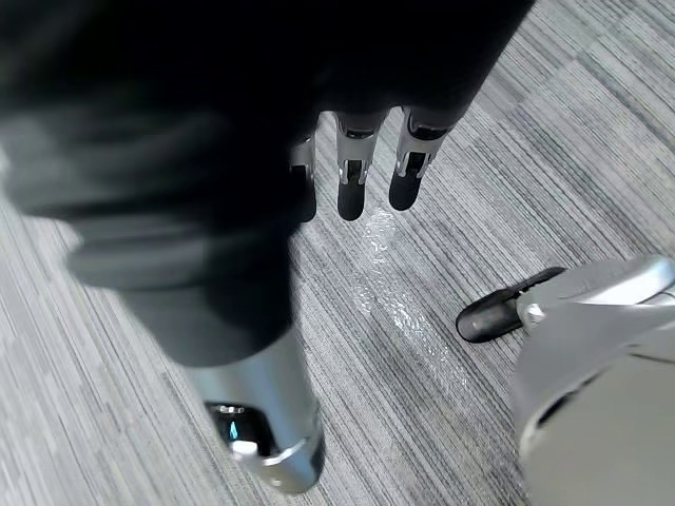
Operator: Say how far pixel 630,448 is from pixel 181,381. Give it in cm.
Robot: about 71.0 cm
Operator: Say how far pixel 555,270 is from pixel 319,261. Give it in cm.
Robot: about 41.1 cm
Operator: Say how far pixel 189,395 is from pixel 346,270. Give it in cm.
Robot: about 40.8 cm
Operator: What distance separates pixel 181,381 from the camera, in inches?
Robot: about 26.1 in
